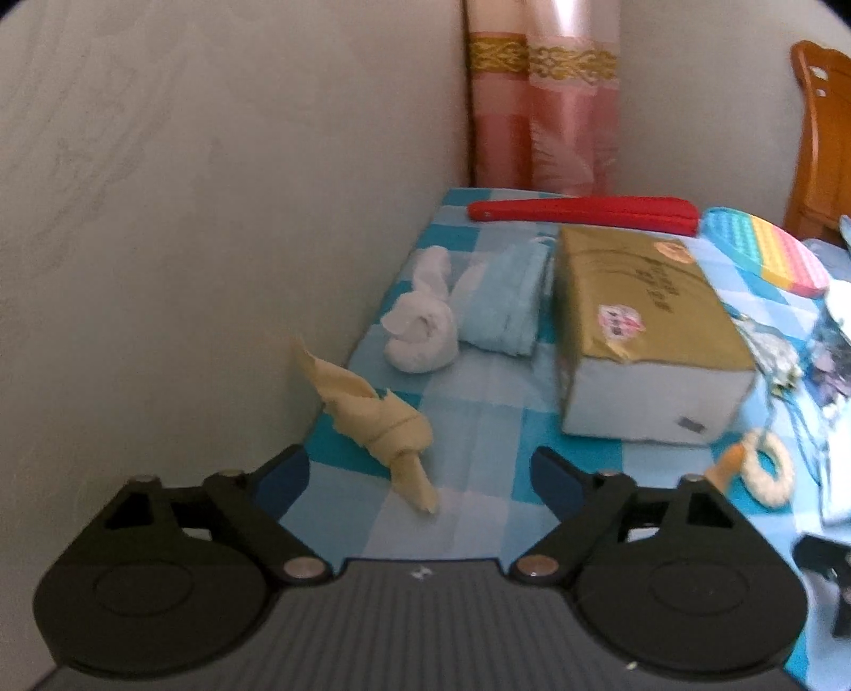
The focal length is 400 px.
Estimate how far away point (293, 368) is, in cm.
19.2
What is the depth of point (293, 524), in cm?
16.9
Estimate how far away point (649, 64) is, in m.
0.711
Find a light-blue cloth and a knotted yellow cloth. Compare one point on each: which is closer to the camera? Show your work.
Light-blue cloth: pixel (500, 315), depth ≈ 23.4 cm
Knotted yellow cloth: pixel (388, 428), depth ≈ 17.7 cm
Comparison: 17.7 < 23.4
Closer: knotted yellow cloth
